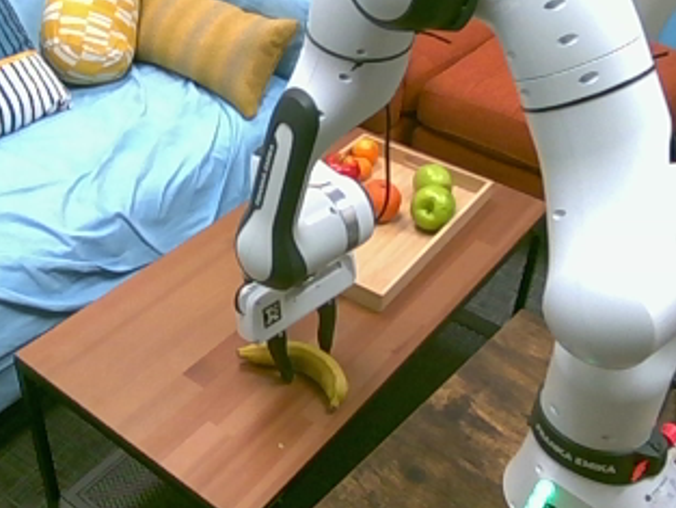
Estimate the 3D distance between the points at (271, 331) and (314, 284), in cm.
9.2
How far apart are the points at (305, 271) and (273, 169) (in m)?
0.127
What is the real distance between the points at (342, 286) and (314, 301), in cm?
5.5
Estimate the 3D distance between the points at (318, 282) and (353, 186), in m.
0.198
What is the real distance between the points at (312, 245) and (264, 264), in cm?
5.8
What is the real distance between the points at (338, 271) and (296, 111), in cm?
37.7
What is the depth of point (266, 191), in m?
0.939
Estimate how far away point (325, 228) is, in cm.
98.3
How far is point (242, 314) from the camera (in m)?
1.114
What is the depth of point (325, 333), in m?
1.239
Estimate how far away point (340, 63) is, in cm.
85.2
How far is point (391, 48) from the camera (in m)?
0.839
